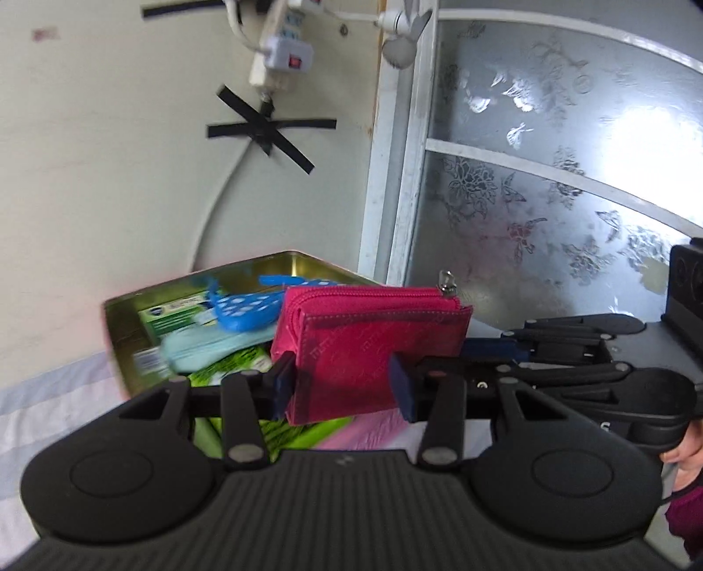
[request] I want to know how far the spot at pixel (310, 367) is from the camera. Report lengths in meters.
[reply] 0.114m.
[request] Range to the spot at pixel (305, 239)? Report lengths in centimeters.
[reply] 54.6cm.
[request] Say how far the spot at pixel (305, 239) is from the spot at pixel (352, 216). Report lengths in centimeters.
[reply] 12.2cm.
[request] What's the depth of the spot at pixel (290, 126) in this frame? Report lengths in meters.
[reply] 0.437m.
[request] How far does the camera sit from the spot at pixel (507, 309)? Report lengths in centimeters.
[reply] 54.6cm.
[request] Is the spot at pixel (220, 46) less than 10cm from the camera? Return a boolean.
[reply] False
